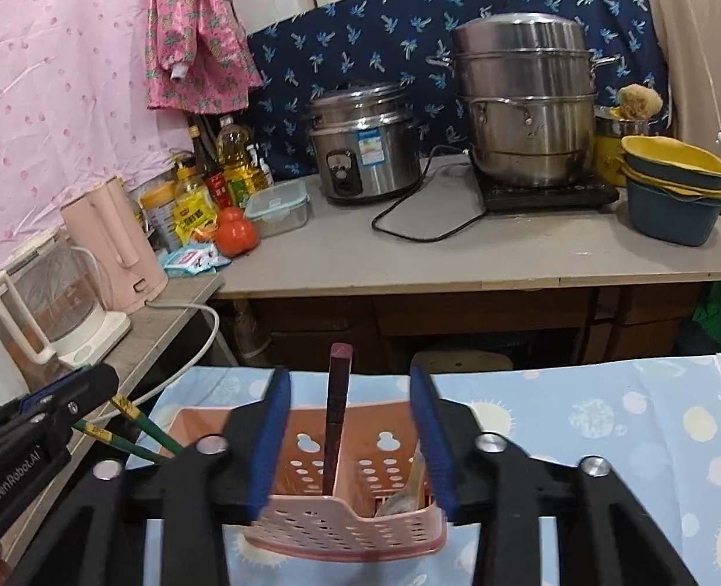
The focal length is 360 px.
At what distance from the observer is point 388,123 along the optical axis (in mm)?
701

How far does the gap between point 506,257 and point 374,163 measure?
36.6 centimetres

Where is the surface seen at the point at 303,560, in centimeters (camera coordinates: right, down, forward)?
(-4.9, 23.6, 25.1)

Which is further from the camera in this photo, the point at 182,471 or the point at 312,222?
the point at 312,222

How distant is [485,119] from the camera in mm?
569

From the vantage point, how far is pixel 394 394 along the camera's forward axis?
0.40 m

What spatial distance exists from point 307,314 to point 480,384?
1.528ft

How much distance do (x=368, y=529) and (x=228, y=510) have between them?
175 mm

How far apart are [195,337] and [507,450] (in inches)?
26.02

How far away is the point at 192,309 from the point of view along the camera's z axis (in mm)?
552

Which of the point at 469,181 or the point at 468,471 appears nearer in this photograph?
the point at 468,471

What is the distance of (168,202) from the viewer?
0.77m

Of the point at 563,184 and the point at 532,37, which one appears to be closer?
the point at 532,37

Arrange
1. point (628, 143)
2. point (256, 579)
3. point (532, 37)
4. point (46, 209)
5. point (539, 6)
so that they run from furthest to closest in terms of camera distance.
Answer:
1. point (539, 6)
2. point (46, 209)
3. point (628, 143)
4. point (532, 37)
5. point (256, 579)

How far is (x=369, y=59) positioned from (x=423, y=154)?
12.78 inches

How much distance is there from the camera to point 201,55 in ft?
2.62

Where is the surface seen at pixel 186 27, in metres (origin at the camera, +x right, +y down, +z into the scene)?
(-0.458, -0.705, 0.680)

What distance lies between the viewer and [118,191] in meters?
0.50

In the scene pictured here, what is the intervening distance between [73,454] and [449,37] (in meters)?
1.14

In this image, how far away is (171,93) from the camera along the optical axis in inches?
30.80

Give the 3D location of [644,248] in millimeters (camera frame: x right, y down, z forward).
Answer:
(466, -69, 453)

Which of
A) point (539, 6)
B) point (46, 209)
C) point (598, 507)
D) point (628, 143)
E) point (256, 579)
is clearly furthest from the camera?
point (539, 6)

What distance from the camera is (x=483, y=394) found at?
1.197 ft
